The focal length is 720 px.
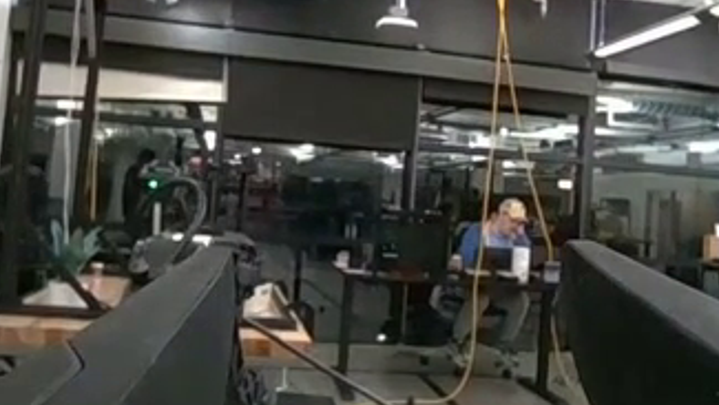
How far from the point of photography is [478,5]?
16.607ft

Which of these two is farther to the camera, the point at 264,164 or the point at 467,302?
the point at 264,164

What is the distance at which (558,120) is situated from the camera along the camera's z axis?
199.23 inches

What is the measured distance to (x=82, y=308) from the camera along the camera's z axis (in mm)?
1836

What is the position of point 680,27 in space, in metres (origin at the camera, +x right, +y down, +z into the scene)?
(2.229, -1.219, 4.952)

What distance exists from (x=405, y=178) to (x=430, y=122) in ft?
1.391

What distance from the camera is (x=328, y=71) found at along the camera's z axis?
487.8 centimetres

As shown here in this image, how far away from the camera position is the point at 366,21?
16.221ft

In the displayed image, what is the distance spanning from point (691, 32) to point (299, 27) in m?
2.833

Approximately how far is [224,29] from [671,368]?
195.88 inches

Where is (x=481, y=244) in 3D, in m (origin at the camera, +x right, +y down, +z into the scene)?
(0.696, 0.234, 4.173)

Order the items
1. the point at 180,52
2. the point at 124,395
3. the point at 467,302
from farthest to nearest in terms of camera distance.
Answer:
the point at 180,52, the point at 467,302, the point at 124,395

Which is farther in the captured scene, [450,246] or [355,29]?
[355,29]

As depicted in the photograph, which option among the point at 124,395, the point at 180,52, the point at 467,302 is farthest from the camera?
the point at 180,52

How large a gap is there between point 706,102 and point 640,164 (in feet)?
2.344

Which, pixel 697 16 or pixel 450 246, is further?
pixel 697 16

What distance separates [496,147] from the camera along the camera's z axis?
498.6 centimetres

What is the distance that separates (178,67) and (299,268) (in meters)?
1.576

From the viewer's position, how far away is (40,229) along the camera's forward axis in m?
1.971

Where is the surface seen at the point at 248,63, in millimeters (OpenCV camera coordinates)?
(-753, -951, 4822)

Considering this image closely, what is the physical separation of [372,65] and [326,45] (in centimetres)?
34.7

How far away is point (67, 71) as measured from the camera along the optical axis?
3838mm

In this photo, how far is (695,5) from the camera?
503.7 cm
